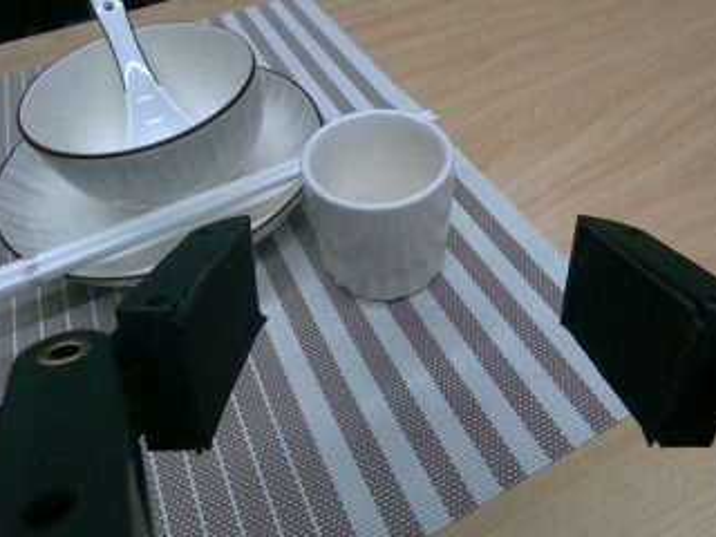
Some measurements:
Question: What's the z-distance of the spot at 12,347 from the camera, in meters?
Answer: 0.245

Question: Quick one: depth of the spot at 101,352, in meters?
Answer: 0.073

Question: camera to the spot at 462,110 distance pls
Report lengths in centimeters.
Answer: 33.0

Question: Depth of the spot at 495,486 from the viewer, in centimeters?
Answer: 18.4

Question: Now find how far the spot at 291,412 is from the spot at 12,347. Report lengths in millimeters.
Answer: 147

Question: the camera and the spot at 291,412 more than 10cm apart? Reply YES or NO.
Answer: YES

